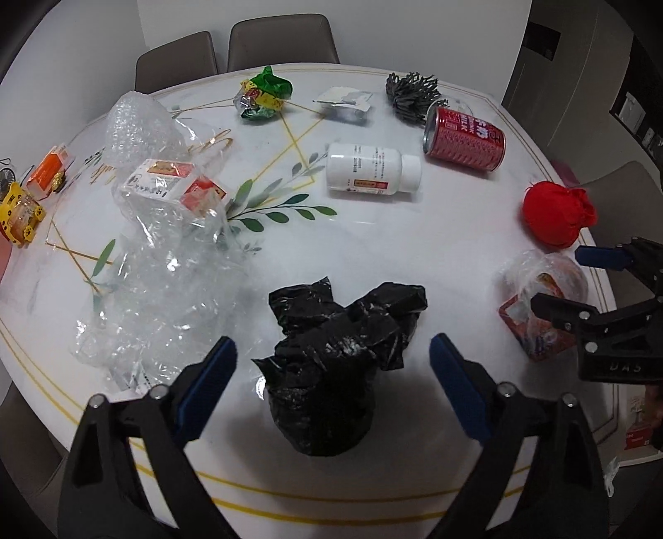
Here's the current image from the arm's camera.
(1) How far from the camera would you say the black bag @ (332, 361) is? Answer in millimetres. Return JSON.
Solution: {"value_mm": 108}
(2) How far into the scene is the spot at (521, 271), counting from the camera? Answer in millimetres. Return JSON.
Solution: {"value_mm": 151}
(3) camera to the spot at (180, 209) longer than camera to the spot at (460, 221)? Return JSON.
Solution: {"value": false}
